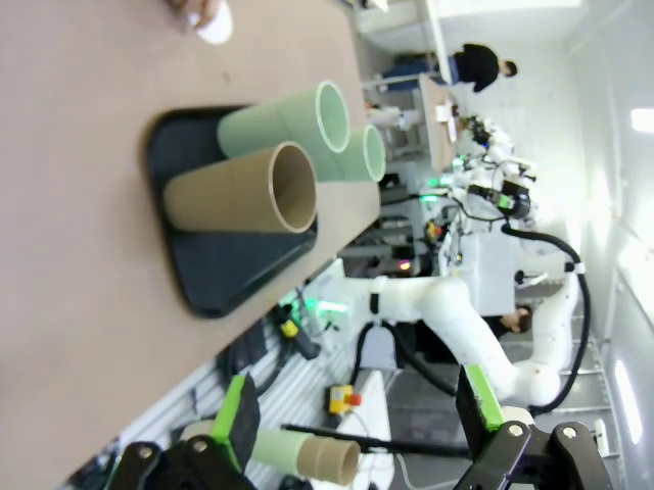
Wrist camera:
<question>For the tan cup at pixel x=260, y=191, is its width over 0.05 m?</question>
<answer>Yes.</answer>
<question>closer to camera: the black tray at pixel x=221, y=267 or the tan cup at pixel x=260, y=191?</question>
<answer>The tan cup.</answer>
